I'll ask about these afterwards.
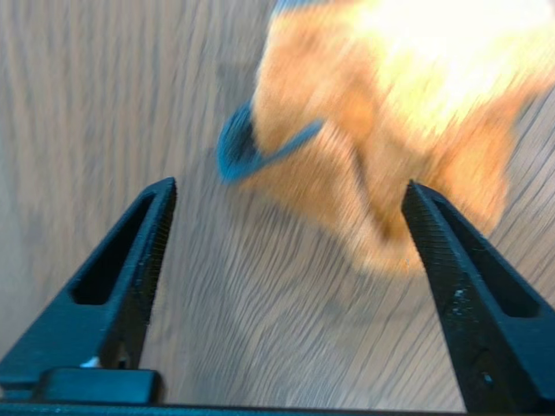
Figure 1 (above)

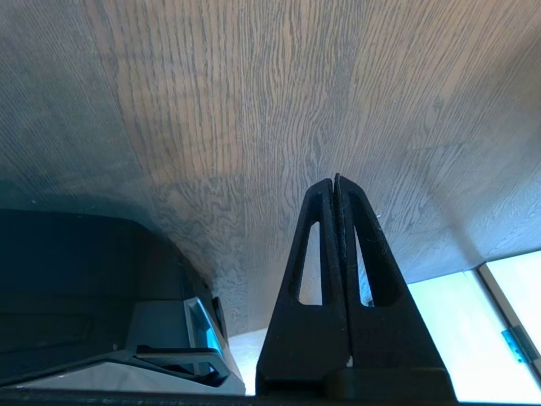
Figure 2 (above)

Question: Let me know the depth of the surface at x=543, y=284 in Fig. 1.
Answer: 195 mm

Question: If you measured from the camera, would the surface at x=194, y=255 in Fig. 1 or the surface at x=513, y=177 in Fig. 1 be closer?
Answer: The surface at x=513, y=177 in Fig. 1

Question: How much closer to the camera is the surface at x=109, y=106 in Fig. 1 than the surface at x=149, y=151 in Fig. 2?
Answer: 237 mm

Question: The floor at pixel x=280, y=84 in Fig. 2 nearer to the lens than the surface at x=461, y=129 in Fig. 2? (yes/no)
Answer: Yes

